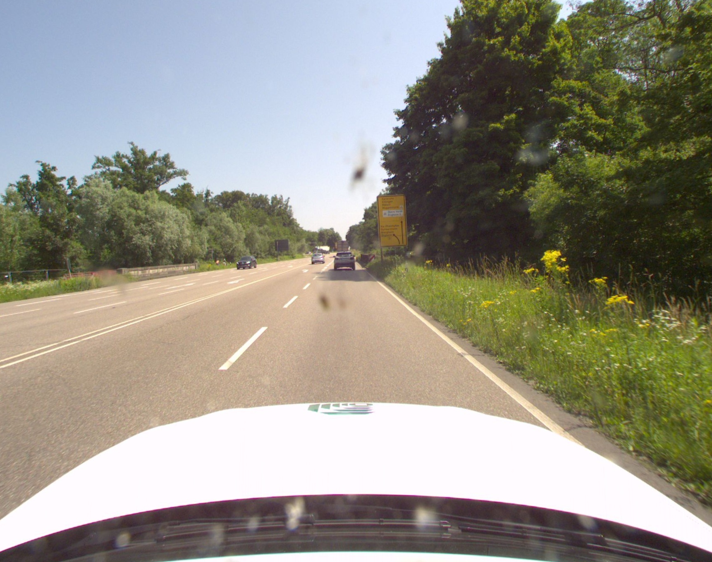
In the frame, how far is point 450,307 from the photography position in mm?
9638

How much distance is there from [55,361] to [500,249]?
2690cm

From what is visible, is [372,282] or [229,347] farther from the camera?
[372,282]

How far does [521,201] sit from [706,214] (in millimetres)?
11901

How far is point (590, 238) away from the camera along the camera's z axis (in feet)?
52.5

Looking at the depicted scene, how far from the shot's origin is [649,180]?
1186 centimetres

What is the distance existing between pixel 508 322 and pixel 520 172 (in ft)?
58.3

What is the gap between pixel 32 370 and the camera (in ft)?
18.1

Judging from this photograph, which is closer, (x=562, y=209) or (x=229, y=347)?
(x=229, y=347)

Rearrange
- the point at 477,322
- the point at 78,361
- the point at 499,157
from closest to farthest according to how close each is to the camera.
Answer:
the point at 78,361 → the point at 477,322 → the point at 499,157

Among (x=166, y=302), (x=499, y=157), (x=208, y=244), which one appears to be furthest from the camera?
(x=208, y=244)

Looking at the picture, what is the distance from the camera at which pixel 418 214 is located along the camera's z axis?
30315mm

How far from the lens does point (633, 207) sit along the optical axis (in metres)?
12.3

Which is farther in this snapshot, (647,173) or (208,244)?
(208,244)

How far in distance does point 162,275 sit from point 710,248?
45.8 metres

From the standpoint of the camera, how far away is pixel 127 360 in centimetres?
596

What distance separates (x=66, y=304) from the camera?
17.9 meters

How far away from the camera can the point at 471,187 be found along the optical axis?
73.1 ft

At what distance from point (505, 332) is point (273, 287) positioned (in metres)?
13.3

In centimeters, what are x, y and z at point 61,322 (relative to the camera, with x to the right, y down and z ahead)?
(-829, 114, 1094)

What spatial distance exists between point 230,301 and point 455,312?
762cm

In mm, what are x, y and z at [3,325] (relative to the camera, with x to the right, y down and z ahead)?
(-10396, 1280, 11397)

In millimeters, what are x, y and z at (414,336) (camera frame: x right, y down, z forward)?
(1047, 982, 7478)
